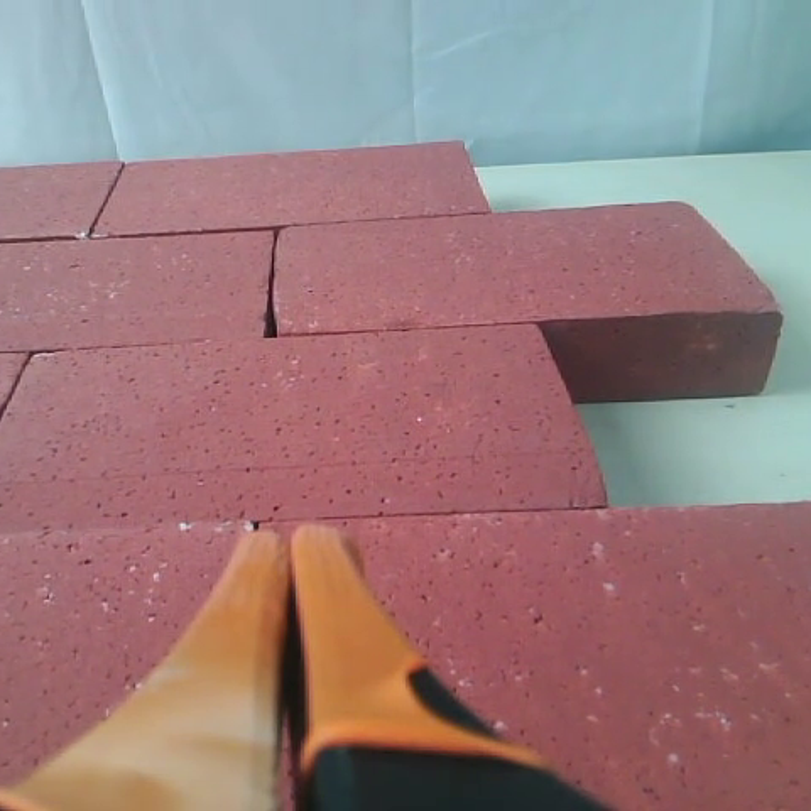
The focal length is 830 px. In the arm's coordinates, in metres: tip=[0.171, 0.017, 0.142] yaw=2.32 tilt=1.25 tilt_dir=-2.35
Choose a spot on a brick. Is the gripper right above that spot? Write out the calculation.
Brick: at (571, 659)
Where the gripper would land: below the image
Gap right in the image ≈ 0.069 m
Gap up in the image ≈ 0.063 m
Image right, in the arm's axes = (cos(yaw), sin(yaw)) = (cos(2.32), sin(2.32)) = (-0.681, 0.732)
Image up, in the arm's axes = (-sin(yaw), cos(yaw)) = (-0.732, -0.681)
Move = gap right × image right + gap up × image up = 0.069 × (-0.681, 0.732) + 0.063 × (-0.732, -0.681) = (-0.093, 0.008) m
Goal = tip + move = (0.171, 0.017) + (-0.093, 0.008) = (0.078, 0.025) m
Distance to move = √((-0.093)² + 0.008²) = 0.093 m
Lined up (within 0.02 m)? 0.093 ≥ 0.02, so no
